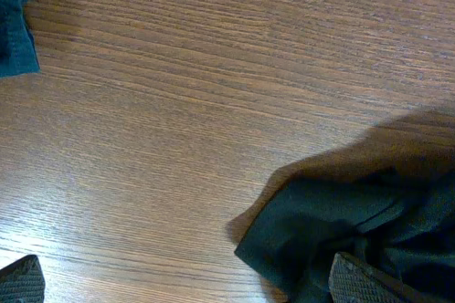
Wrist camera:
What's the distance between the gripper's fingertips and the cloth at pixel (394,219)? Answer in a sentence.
The Euclidean distance from the gripper fingertips to the cloth at pixel (394,219) is 18.1 cm.
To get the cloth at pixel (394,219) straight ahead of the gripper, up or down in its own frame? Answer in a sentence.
In gripper coordinates, pointing straight at the cloth at pixel (394,219) requires the gripper to move down.
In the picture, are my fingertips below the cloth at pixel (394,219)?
Yes.
